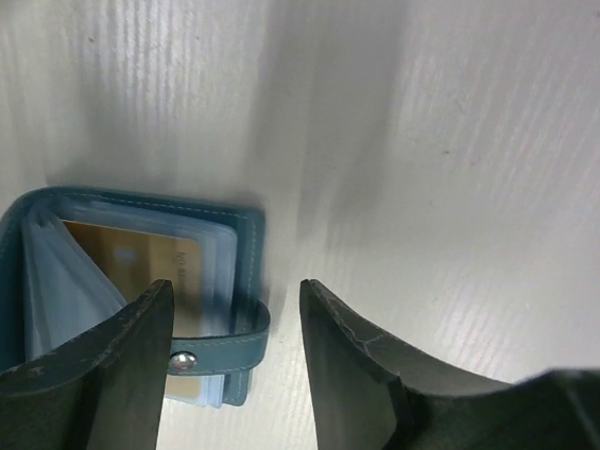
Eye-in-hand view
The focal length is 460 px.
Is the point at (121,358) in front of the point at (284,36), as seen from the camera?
Yes.
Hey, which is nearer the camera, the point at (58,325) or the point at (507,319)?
point at (58,325)
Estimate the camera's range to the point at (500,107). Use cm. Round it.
14
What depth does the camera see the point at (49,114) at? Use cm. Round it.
14
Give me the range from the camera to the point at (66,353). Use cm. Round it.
8
